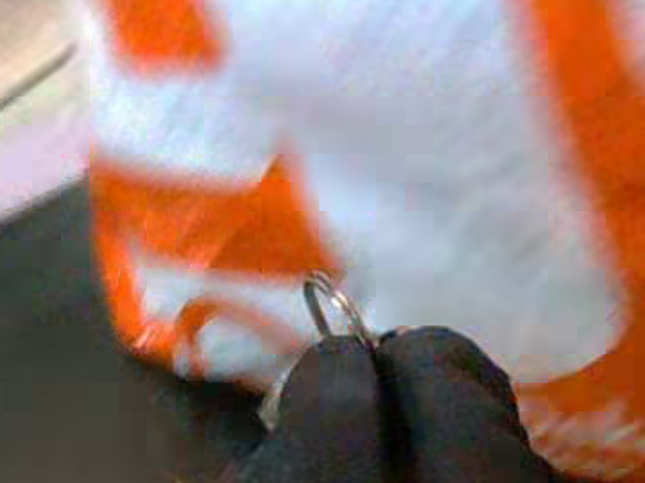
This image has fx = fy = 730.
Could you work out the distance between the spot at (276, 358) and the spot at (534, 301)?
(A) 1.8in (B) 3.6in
B
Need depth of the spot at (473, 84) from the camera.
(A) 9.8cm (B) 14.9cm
B
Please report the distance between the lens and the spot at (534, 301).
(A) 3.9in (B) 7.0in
B
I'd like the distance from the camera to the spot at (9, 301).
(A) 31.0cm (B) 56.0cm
A
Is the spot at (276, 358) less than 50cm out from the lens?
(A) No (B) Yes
B
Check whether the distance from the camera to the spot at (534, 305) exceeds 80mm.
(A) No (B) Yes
B
